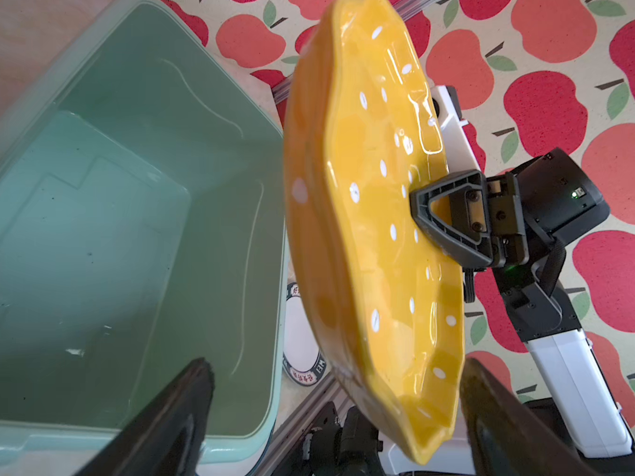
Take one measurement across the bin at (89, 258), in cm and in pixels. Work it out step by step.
Physical size ≈ 26.7 cm
Edge pixels: (88, 29), (88, 448)
Size in the image = 448 - 29 = 419 px
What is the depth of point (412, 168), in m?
0.207
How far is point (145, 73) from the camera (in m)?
0.375
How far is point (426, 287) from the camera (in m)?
0.199
